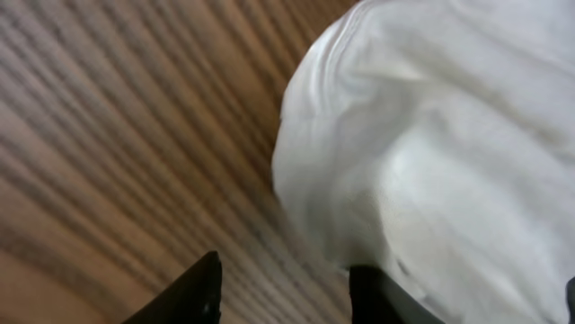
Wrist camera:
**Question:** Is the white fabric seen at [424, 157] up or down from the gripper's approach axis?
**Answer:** Up

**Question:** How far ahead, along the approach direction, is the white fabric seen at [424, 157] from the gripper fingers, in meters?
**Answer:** ~0.030 m

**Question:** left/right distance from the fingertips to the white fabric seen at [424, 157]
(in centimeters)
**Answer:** Right: 5.3 cm

